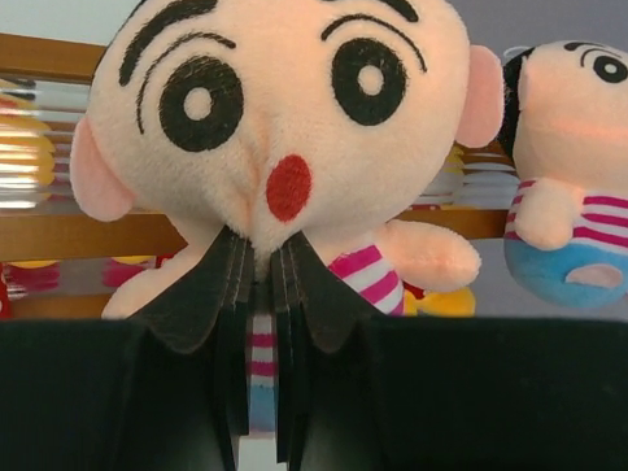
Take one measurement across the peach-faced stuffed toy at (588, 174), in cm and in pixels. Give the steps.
Physical size ≈ 15.9 cm
Edges: (578, 307), (598, 44)
Size in pixels = √((598 − 578)² + (307 − 44)²) = 264 px
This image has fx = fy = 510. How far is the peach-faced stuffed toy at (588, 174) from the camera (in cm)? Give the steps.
Distance from the camera = focal length × physical size ÷ size in pixels = 510 × 15.9 ÷ 264 = 30.7 cm
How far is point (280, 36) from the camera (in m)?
0.123
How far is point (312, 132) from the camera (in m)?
0.119
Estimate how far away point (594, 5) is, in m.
0.427
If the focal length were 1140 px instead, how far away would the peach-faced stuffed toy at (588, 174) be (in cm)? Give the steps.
Distance from the camera = focal length × physical size ÷ size in pixels = 1140 × 15.9 ÷ 264 = 68.7 cm
